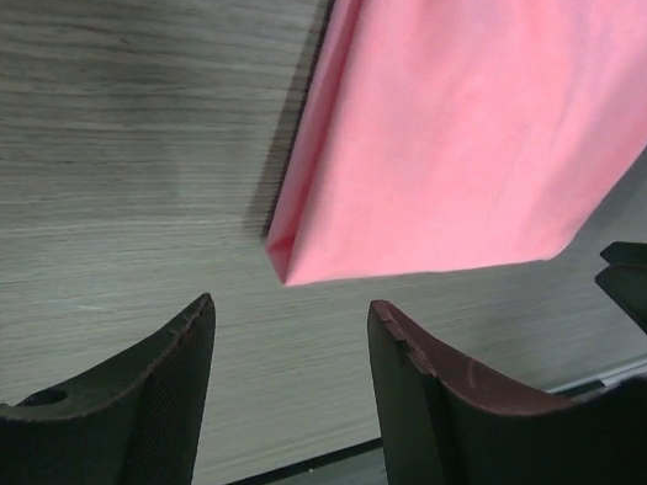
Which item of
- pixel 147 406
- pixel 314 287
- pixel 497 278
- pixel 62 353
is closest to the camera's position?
pixel 147 406

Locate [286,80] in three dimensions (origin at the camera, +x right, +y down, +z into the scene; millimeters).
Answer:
(-12, -52, 156)

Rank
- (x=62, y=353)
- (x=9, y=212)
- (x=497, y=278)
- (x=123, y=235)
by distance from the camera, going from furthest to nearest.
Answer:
1. (x=497, y=278)
2. (x=62, y=353)
3. (x=123, y=235)
4. (x=9, y=212)

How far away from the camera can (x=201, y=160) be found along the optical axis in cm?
16.0

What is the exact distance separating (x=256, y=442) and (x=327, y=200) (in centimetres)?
20.3

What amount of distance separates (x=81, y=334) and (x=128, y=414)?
0.134 m

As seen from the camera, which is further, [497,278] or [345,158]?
[497,278]

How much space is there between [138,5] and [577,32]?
15.6 cm

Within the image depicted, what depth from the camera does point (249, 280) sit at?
8.20 inches

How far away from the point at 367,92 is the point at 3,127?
0.348ft

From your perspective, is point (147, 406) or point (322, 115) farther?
point (322, 115)

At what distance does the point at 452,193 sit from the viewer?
0.207 meters

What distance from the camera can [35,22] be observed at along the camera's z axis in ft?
0.376

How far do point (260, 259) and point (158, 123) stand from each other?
76 millimetres

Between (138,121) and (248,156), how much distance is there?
0.039 meters

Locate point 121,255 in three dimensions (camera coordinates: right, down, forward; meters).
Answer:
(-0.072, 0.005, 0.170)

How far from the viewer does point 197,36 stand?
5.29 inches

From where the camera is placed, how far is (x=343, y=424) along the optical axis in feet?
1.144

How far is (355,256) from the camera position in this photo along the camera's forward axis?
19.3cm

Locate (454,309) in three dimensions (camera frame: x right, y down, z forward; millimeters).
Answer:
(83, 43, 311)

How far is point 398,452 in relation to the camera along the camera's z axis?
0.105 m

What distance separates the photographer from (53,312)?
17.2cm
